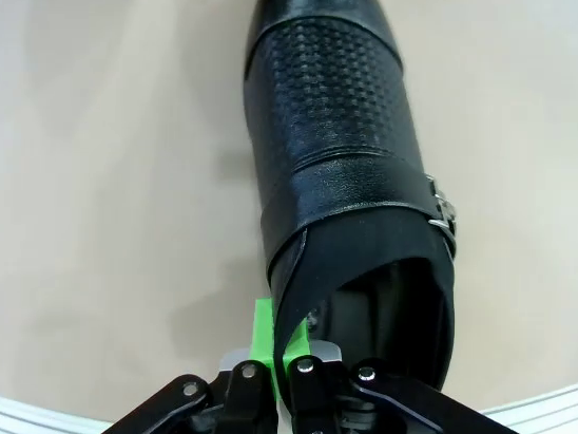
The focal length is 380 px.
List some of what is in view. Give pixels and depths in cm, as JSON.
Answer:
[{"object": "shoe", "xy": [343, 155], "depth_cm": 12.8}]

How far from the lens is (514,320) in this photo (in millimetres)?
240

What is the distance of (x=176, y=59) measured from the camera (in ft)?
0.67

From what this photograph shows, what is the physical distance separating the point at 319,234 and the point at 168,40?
160 millimetres

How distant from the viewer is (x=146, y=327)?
0.22 m

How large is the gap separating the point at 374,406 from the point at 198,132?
0.556 ft

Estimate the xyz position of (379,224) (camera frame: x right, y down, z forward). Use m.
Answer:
(0.028, 0.002, 0.116)

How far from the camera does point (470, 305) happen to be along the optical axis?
0.23m

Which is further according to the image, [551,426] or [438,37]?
[551,426]

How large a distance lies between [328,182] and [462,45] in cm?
17.2

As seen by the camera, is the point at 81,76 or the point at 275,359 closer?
the point at 275,359

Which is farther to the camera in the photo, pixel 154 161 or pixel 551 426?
pixel 551 426

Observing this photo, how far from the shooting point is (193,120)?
0.683 feet

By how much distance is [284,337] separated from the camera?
4.44 inches

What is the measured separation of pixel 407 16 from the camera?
21.3 cm

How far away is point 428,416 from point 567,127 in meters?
0.26

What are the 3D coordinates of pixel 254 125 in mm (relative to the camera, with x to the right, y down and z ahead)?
(-14, -38, 154)

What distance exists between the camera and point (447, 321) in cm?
12.9
